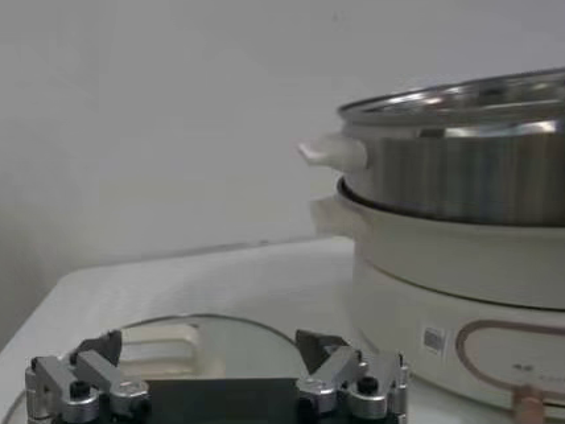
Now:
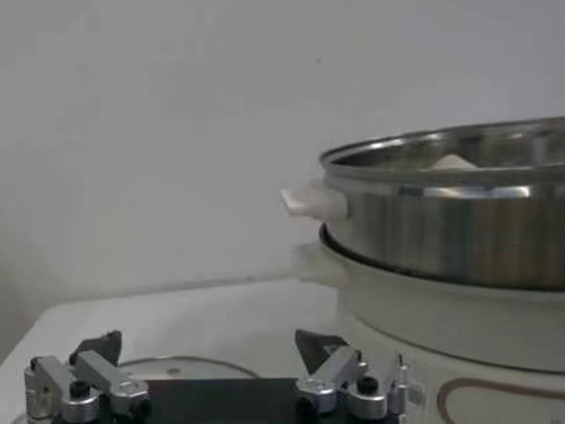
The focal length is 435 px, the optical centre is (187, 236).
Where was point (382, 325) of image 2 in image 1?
[401, 272]
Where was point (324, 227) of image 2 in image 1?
[342, 181]
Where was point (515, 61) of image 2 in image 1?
[541, 11]
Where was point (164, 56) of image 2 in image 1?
[176, 16]
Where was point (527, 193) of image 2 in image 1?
[553, 128]
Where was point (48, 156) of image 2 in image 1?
[61, 122]
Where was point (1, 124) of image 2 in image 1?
[15, 91]
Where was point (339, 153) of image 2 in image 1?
[358, 107]
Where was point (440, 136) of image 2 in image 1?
[461, 90]
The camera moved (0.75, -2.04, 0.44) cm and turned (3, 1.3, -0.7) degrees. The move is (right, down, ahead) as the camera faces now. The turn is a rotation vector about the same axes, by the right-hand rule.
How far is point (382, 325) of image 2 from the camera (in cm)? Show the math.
Match in image 1: (401, 272)
Lens distortion: small
With the camera's turn undone = (401, 272) rotated by (-3, -1.3, 0.7) degrees = (389, 297)
Shift in y = 297 - 325 = -28 px
Pixels from centre = 297 - 236 = 61 px
Depth = (focal length * move down - pixels from centre * move ahead) / shift = (435 * (-2.04) - 61 * 0.44) / (-28) = (-887.4 - 26.84) / (-28) = -914.24 / (-28) = 32.7 cm
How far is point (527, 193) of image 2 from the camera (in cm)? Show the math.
Match in image 1: (553, 128)
Lens distortion: small
With the camera's turn undone = (553, 128) rotated by (-3, -1.3, 0.7) degrees = (534, 158)
Shift in y = 158 - 193 = -35 px
Pixels from centre = 158 - 236 = -78 px
Depth = (focal length * move down - pixels from centre * move ahead) / shift = (435 * (-2.04) - (-78) * 0.44) / (-35) = (-887.4 - (-34.32)) / (-35) = -853.08 / (-35) = 24.4 cm
